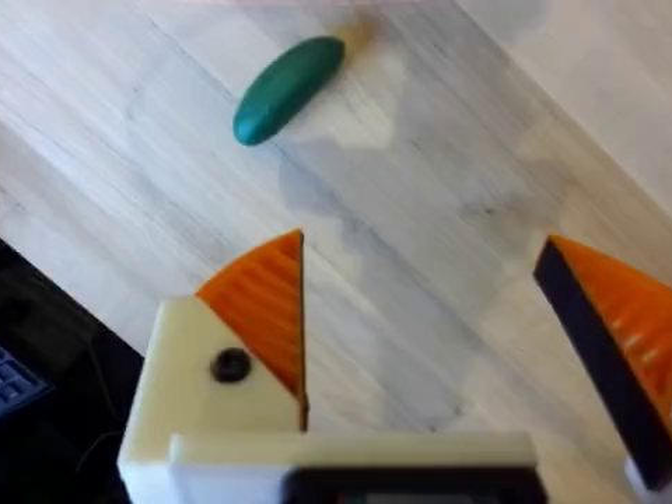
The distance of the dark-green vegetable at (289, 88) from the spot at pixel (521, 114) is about 0.155 m.
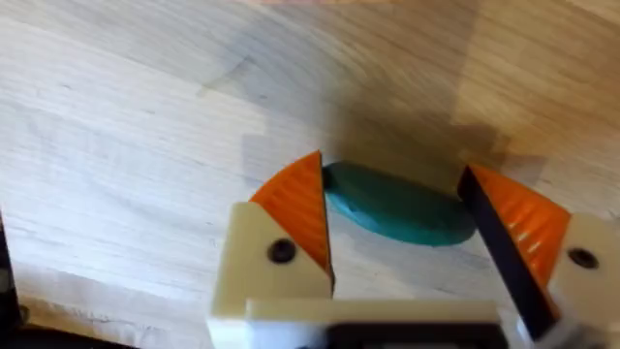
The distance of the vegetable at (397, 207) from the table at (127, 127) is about 0.144 m.
